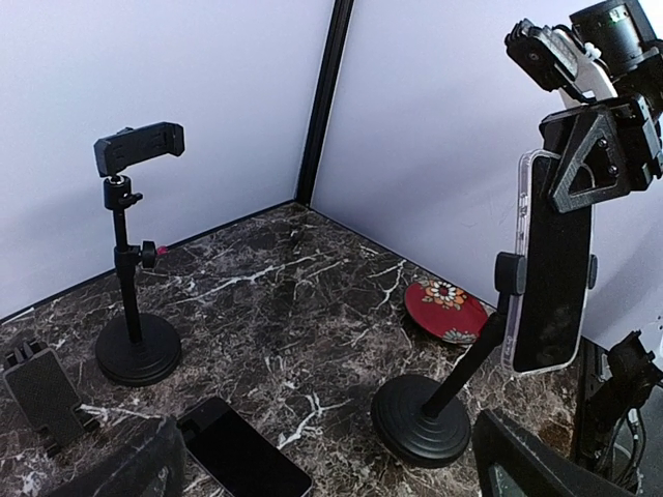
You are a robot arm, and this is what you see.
* **range to the phone stand near (422, 424) from gripper tips:** 26.0 cm.
